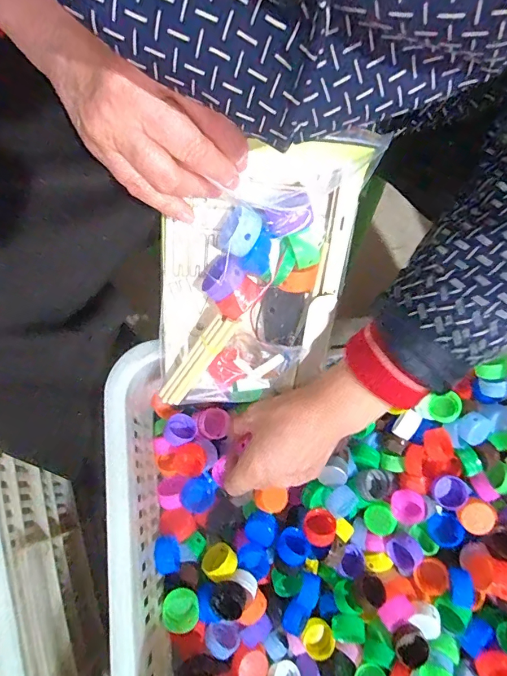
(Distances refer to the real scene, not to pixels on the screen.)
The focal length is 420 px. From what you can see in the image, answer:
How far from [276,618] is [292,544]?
7.7cm

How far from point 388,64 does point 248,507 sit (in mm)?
399

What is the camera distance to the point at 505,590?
1.256 feet

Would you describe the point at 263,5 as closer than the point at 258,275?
Yes

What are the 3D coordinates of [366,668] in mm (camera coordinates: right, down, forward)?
(112, 329, 421)

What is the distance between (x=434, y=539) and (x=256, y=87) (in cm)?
44.6

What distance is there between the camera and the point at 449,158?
488mm

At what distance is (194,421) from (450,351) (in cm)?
26.8

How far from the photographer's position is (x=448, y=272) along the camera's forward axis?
0.28 meters

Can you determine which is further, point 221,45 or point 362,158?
point 362,158

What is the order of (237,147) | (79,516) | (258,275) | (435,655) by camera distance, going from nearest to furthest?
(237,147) → (258,275) → (435,655) → (79,516)

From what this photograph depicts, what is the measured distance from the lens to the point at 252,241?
0.936ft

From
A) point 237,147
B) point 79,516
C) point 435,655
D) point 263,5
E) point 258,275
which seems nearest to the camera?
point 263,5

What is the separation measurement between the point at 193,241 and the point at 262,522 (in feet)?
0.96

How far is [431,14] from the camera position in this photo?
5.90 inches

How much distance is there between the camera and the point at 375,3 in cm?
15.2

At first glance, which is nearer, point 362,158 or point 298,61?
point 298,61

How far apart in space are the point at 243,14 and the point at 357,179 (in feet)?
0.49

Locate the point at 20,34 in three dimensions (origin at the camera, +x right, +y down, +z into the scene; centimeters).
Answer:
(-13.0, -16.8, 23.5)

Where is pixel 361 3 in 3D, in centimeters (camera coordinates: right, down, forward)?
(3.9, -12.1, 15.3)

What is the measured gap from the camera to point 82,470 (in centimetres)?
53.8

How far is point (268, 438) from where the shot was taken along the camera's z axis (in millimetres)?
352

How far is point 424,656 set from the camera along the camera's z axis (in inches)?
15.89
